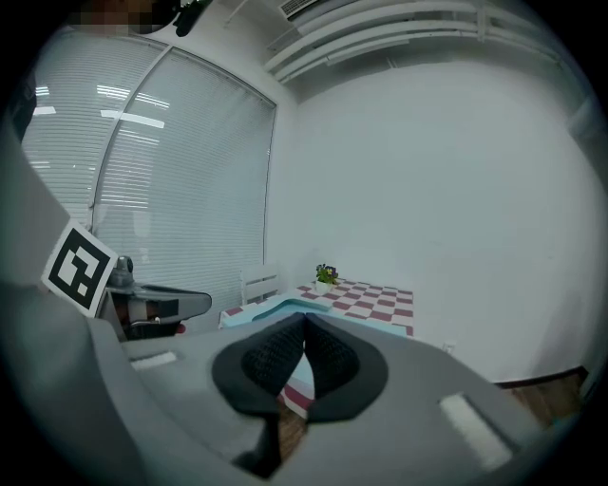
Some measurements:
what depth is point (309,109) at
117.8 centimeters or so.
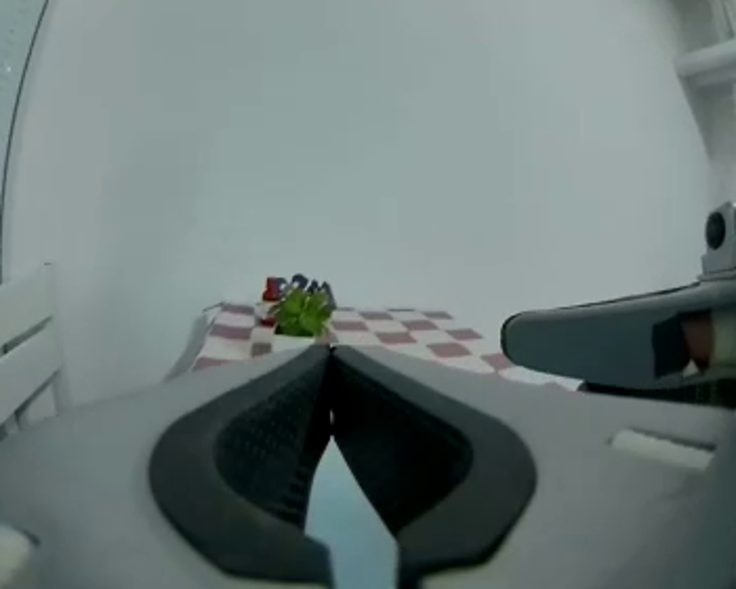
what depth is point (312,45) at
64.9 centimeters or so.
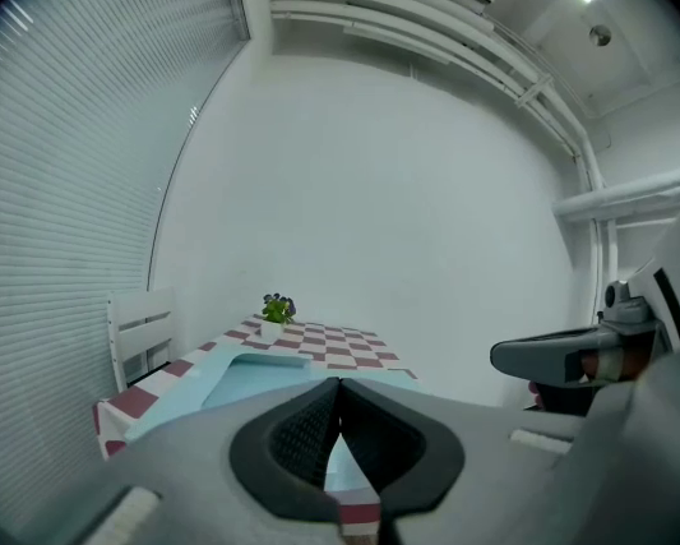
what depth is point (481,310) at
106.3 centimeters or so.
